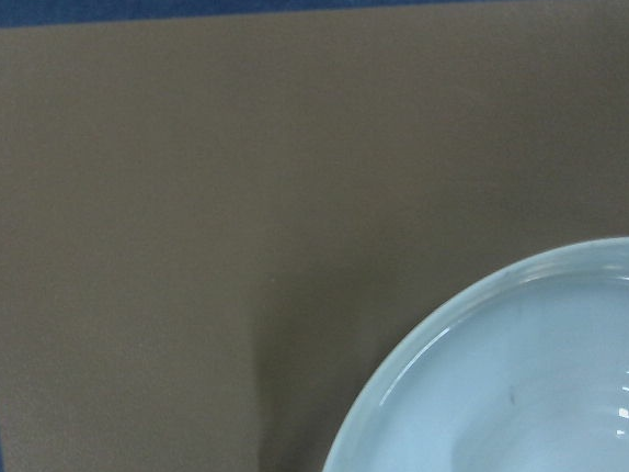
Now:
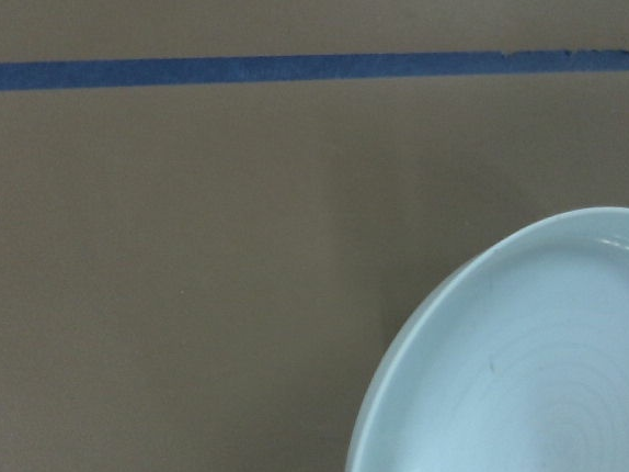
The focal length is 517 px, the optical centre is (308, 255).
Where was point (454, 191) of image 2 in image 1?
out of view
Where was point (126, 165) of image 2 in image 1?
[205, 118]
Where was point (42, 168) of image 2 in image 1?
[102, 122]
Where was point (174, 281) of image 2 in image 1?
[263, 267]
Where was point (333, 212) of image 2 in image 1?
[467, 179]
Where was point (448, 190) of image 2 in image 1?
[624, 150]
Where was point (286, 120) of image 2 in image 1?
[408, 57]
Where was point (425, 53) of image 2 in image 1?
out of view
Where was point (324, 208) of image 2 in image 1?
[456, 173]
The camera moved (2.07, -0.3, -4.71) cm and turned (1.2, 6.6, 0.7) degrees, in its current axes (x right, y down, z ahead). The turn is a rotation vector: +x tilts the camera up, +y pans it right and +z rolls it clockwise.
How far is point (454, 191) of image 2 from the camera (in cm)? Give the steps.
Match in image 1: out of view, so can't triangulate
Estimated depth ≈ 22.6 cm
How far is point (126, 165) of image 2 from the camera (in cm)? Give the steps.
Match in image 1: (205, 118)
Lens distortion: small
Corrected for the turn = (205, 118) rotated by (-1.2, -6.6, -0.7) degrees = (140, 127)
Disparity in y = 127 − 165 = -38 px
Pixels from centre = 127 − 255 = -128 px
Depth = (focal length × move down − pixels from centre × move ahead) ÷ disparity = (517 × (-0.3) − (-128) × (-4.71)) ÷ (-38) = (-155.1 − 602.88) ÷ (-38) = -757.98 ÷ (-38) = 19.9 cm
